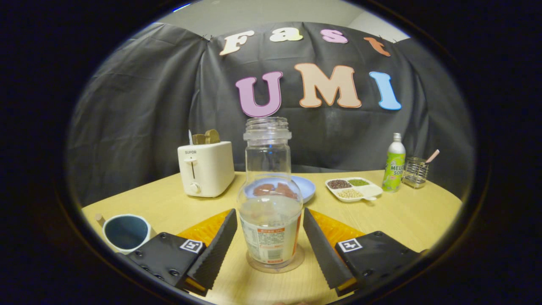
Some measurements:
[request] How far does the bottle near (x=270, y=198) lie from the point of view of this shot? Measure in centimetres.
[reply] 10.8 centimetres.
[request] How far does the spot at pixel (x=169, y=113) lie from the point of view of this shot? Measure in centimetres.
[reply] 70.4 centimetres.
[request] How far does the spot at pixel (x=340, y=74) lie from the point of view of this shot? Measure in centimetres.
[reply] 58.8 centimetres.
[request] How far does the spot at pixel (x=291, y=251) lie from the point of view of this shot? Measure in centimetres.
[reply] 12.0 centimetres.
